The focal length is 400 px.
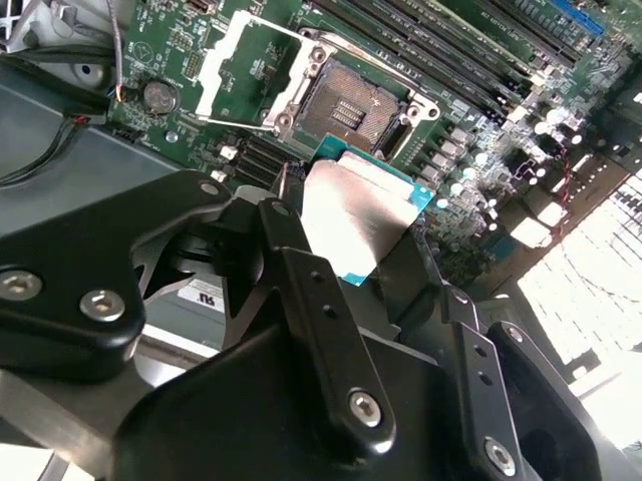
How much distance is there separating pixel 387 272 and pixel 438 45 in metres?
0.16

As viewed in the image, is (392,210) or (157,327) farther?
(157,327)

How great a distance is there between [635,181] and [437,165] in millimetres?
116

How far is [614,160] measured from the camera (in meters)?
0.25

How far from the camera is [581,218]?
25.9 cm

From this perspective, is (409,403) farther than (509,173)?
No

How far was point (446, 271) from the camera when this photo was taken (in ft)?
1.09

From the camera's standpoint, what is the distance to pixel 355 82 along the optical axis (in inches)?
9.75

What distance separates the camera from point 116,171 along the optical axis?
250 millimetres

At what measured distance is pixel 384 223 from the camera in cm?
14.8

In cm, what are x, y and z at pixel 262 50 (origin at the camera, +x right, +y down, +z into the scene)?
(-3.6, -11.6, 24.3)

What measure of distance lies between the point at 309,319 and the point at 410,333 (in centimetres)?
5.7

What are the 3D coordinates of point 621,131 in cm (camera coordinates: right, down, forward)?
(19.2, -6.8, 24.9)

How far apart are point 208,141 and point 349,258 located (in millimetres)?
167

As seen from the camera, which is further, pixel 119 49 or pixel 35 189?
pixel 119 49

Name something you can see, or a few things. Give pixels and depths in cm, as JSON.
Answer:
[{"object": "cpu", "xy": [353, 223], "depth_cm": 14.9}]

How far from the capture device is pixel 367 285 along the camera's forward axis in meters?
0.30

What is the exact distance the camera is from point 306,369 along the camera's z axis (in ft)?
0.22
